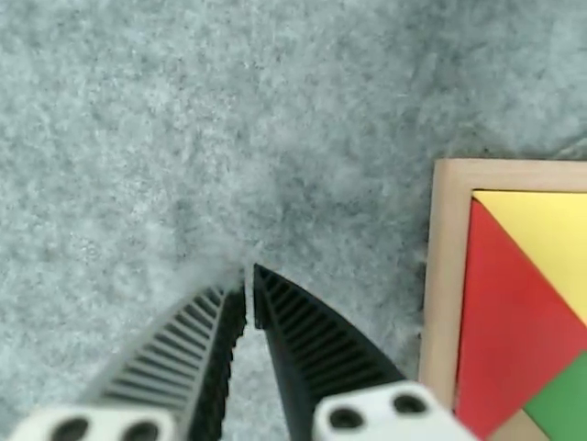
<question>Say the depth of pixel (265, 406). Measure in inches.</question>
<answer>5.7 inches.</answer>
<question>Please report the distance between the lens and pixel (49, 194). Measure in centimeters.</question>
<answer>12.9 centimeters.</answer>
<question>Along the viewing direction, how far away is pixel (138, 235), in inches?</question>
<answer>5.2 inches.</answer>
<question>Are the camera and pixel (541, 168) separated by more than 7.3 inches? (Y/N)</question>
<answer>N.</answer>
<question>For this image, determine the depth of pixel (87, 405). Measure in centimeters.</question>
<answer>7.4 centimeters.</answer>
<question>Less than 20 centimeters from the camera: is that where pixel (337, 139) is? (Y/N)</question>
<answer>Y.</answer>
